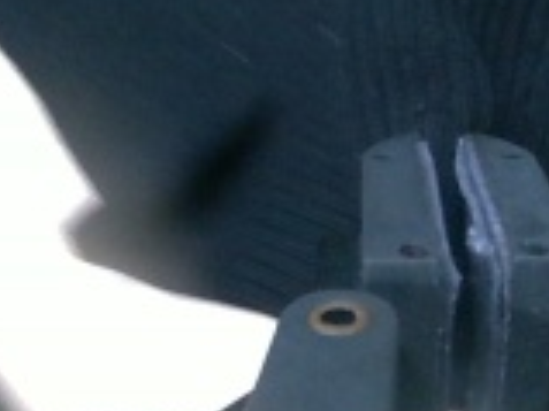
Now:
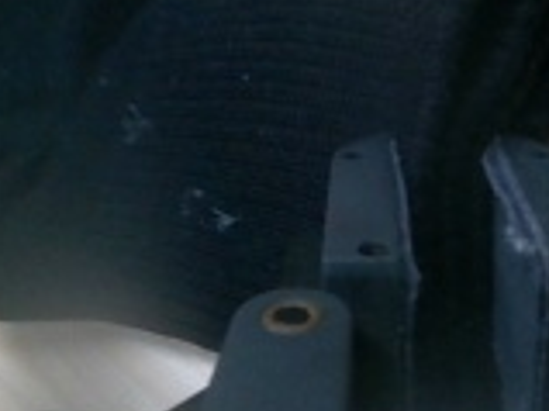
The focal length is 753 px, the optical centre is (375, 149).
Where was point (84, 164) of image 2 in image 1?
[171, 109]
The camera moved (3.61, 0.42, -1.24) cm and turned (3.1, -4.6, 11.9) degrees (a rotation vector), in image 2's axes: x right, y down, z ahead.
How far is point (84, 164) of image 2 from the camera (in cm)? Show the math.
In image 1: (171, 109)
Lens distortion: small
Without the rotation = (171, 109) rotated by (-3.1, 4.6, -11.9) degrees = (235, 186)
Disparity in x = 235 - 84 = 151 px
Pixels from centre = 235 - 375 = -140 px
Depth = (focal length · move right - pixels from centre · move ahead) / disparity = (753 · 3.61 - (-140) · (-1.24)) / 151 = (2718.33 - 173.6) / 151 = 2544.73 / 151 = 16.9 cm
